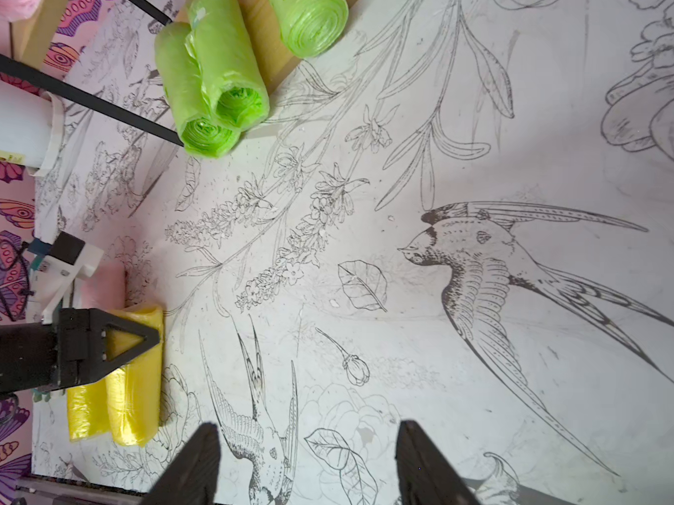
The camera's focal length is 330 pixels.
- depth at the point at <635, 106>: 7.3 in.
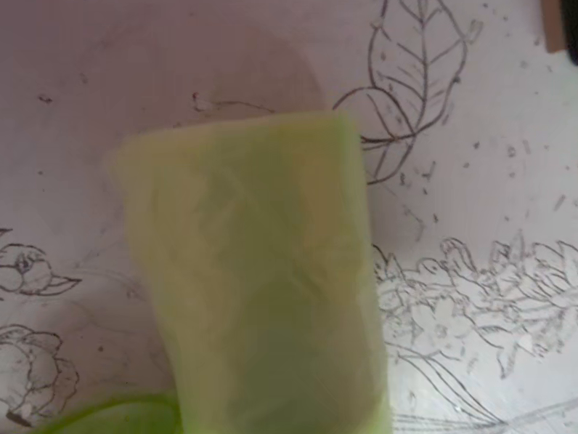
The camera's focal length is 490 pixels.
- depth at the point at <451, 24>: 5.4 in.
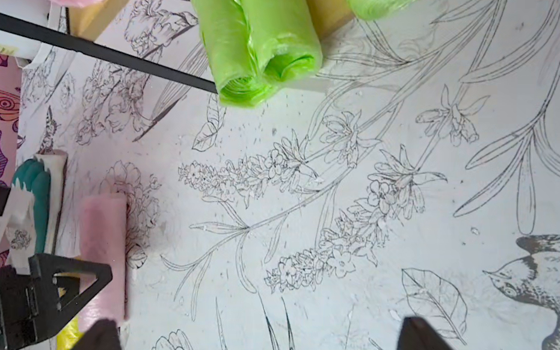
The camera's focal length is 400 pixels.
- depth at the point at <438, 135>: 11.0 in.
